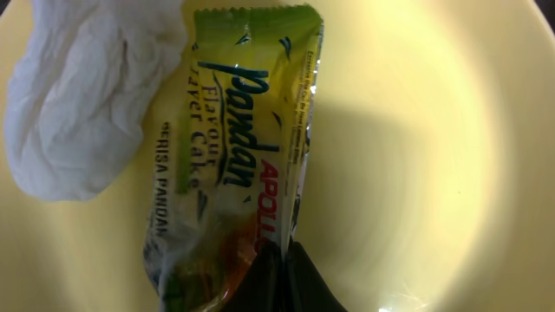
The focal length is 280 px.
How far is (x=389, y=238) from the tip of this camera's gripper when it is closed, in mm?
39

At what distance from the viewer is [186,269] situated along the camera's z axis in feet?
0.287

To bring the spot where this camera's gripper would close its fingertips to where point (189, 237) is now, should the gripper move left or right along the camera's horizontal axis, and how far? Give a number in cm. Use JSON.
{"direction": "left", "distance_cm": 2.7}

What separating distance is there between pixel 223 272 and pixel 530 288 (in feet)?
0.313

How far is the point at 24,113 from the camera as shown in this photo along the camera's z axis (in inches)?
3.13

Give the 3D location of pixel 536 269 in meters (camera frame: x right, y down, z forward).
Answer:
(0.080, 0.035, 0.087)

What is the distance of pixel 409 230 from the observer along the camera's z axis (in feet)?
0.314

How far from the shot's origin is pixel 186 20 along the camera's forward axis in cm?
9.0

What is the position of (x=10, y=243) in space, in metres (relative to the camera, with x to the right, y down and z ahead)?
(-0.088, 0.028, 0.091)

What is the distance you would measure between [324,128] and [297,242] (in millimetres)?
40

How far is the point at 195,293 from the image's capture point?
8.8cm

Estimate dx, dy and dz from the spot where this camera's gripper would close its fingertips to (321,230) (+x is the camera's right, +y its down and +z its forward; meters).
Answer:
(0.015, -0.008, 0.003)

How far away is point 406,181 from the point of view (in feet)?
0.316

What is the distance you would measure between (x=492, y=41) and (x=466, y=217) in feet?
0.183

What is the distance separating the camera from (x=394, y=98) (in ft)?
0.317

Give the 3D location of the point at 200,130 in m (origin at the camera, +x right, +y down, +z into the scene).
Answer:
(-0.025, -0.008, 0.087)

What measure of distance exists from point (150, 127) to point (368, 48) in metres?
0.078

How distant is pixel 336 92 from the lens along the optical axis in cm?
9.8

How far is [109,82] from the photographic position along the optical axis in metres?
0.080

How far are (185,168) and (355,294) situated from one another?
7.2cm

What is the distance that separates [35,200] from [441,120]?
139mm
